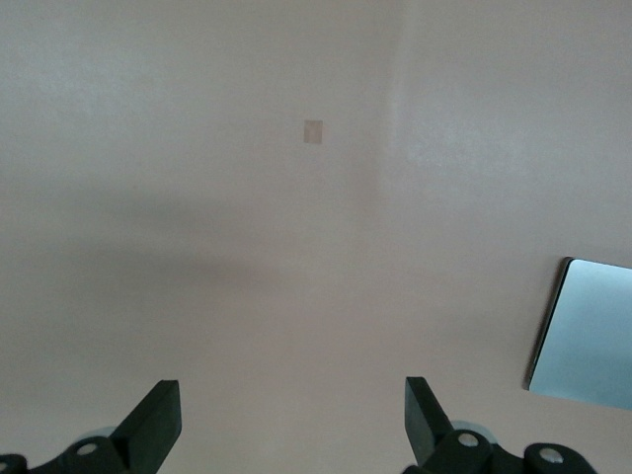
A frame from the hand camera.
How distant is the point at column 309, row 202 from the point at column 127, row 68?
(A) 28.9 cm
(B) 17.2 cm
(A)
What is the depth value of the point at column 501, row 382?
(A) 57.0 cm
(B) 103.1 cm
(C) 31.5 cm
(D) 186.7 cm
(A)
Length of the straight line joining the point at column 146, row 91 and the point at column 32, row 258?
(A) 28.5 cm
(B) 13.6 cm
(A)
